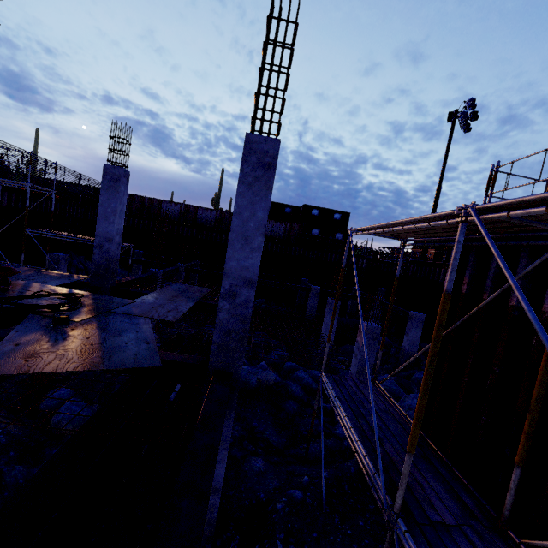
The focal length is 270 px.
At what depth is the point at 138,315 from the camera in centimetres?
705

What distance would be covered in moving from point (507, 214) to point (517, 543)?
4.08 meters

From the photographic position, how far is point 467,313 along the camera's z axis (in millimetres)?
5039

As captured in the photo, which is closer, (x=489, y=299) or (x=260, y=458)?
(x=489, y=299)

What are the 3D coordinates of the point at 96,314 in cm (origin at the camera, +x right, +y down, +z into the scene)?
(-418, 96, 645)

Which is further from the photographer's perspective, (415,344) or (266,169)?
(415,344)

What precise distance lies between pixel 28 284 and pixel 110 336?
4605 mm

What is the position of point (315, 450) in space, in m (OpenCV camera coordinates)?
(1.24, 5.27, 8.17)

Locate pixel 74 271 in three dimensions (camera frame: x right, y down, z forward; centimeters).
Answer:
(-1649, -18, 2259)

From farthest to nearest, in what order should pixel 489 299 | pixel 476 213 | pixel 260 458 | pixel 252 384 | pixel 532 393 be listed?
pixel 252 384 > pixel 260 458 > pixel 489 299 > pixel 532 393 > pixel 476 213

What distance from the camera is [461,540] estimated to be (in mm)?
3359

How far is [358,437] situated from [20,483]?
328 inches

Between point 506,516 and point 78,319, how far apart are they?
314 inches

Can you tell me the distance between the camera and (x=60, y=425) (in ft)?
26.5

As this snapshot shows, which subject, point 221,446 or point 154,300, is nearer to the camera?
point 221,446

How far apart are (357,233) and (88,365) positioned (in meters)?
5.90

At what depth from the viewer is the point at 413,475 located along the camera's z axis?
4.27 metres

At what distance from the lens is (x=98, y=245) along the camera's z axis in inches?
370

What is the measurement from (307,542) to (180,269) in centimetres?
1702

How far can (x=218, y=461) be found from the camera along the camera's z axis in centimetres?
512

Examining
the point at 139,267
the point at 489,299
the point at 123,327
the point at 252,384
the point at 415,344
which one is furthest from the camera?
the point at 139,267

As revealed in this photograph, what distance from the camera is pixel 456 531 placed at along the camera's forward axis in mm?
3479

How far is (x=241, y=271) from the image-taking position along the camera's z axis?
4.80 m
